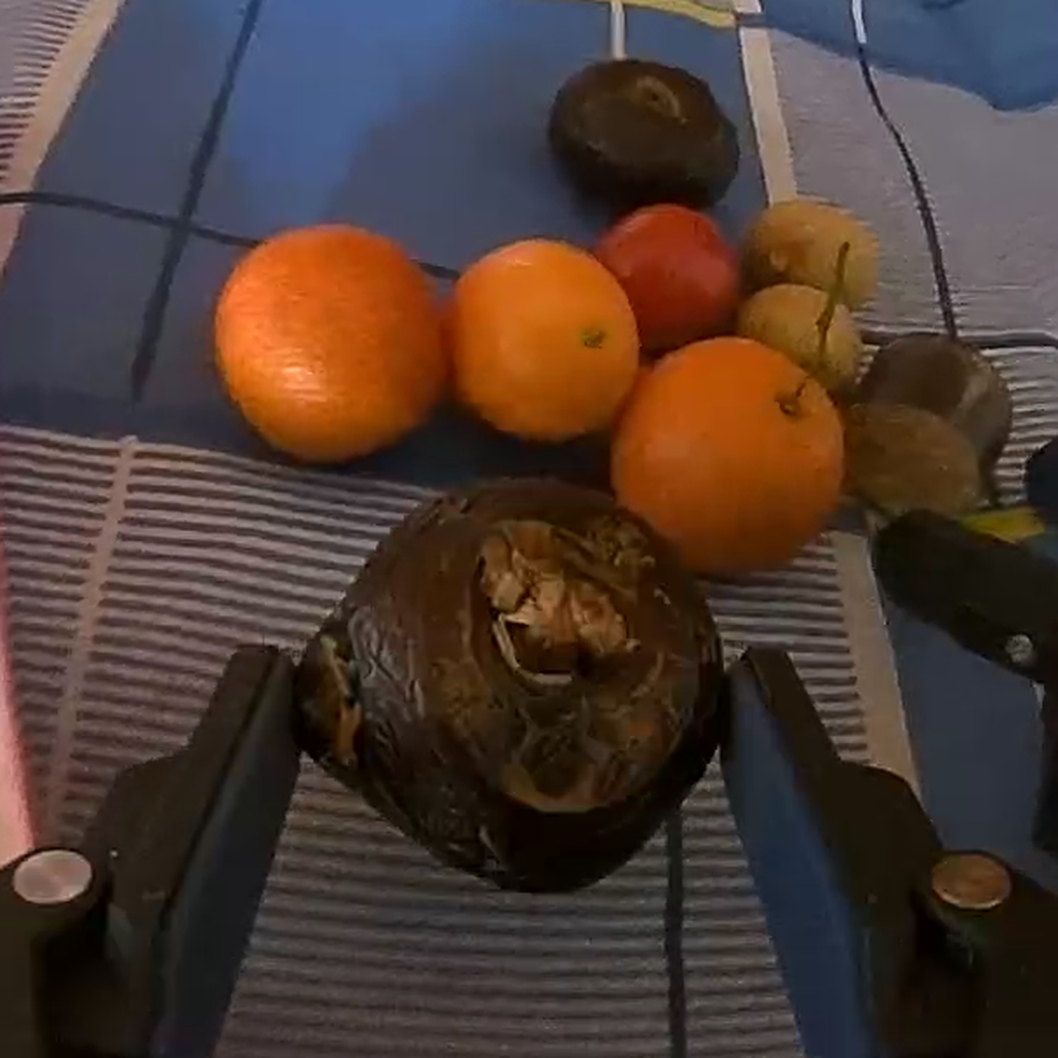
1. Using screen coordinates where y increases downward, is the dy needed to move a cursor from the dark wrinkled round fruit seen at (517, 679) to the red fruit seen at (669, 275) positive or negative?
negative
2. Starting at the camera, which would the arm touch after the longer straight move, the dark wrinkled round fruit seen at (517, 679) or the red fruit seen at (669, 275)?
the red fruit
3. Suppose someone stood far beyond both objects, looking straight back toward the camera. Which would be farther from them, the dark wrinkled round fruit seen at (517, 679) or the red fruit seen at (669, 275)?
the dark wrinkled round fruit
